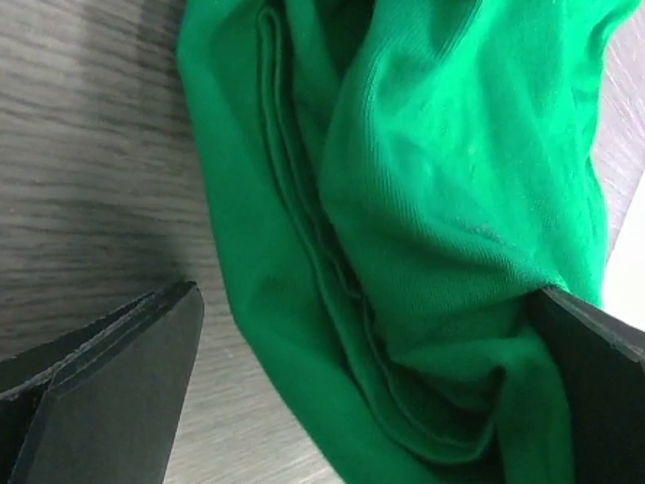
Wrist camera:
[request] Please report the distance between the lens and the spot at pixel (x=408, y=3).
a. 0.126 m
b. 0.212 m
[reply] a.
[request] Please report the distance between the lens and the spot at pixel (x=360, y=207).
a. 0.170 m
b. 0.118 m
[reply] b.
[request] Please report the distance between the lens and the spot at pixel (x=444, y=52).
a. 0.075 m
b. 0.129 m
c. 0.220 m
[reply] b.
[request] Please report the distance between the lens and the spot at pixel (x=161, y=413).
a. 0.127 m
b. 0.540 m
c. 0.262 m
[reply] a.
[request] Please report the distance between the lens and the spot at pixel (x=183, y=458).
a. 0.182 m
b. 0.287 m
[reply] a.
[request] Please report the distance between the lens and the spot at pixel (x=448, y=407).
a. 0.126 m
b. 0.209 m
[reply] a.
